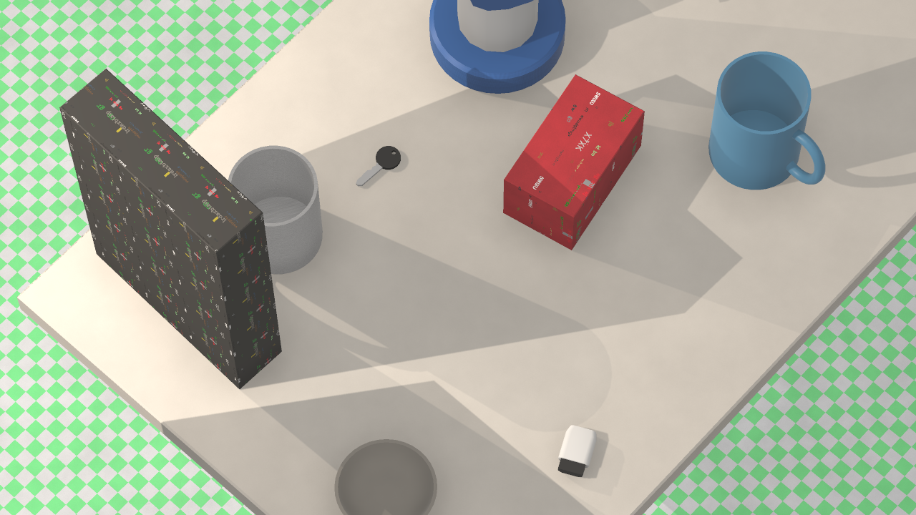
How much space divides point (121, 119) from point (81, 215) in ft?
3.656

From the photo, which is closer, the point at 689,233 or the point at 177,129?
the point at 689,233

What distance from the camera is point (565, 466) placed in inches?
105.97

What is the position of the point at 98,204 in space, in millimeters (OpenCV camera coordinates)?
(-305, -45, 2660)

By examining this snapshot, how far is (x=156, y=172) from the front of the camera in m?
2.512

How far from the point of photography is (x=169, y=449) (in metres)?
3.508

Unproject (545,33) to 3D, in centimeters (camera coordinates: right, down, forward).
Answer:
(8.0, -20.4, 284.5)

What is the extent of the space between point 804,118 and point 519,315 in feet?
0.996

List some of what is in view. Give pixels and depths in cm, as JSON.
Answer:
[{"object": "bowl", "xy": [386, 481], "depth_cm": 269.2}, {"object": "mug", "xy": [283, 203], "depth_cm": 280.6}]

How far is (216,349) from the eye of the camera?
2696mm

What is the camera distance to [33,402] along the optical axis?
139.10 inches

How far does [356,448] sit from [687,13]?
532 mm

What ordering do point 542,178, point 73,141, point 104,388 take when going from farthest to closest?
point 104,388
point 542,178
point 73,141

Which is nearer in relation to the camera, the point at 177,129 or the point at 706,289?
the point at 706,289

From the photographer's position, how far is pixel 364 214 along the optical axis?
2.806 m

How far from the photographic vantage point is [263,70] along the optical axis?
286.9 centimetres

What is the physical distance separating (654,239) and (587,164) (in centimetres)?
10.0

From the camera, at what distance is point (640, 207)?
9.213 ft
